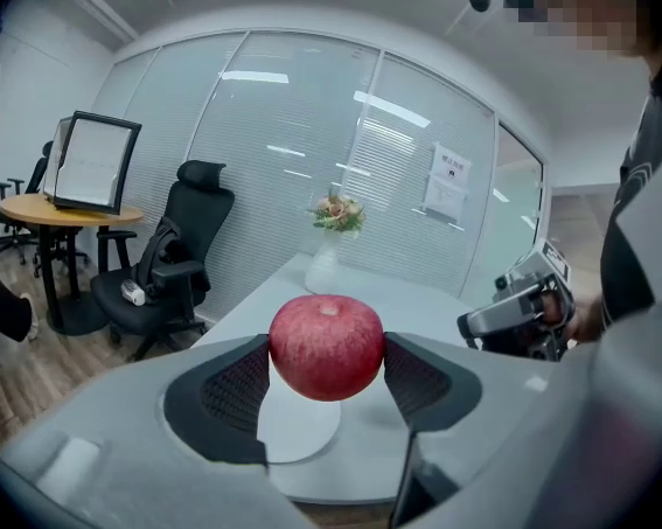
(1) Camera distance of the apple at (325, 348) (cm)?
Solution: 8.4
(2) Estimate how far from the lens point (284, 369) is. Give it in cm.
Solution: 8.8
(3) Report the depth value at point (473, 218). Give it in cm.
Solution: 108.8
(4) Compute the norm of the vector from the apple at (325, 348) to point (284, 369). Give it in cm.
Solution: 2.8
(5) how far away is point (457, 227) from the camera in this shot
Give it in cm.
Solution: 109.5
(6) How much extra distance from the camera does point (492, 294) have compared with point (178, 228) (cm)?
Solution: 52.8
(7) How far from point (492, 294) is point (178, 228) (cm)?
Solution: 229.2
(8) How far apart are point (281, 124) and point (265, 285) in real space, point to point (cm)?
Solution: 104.2
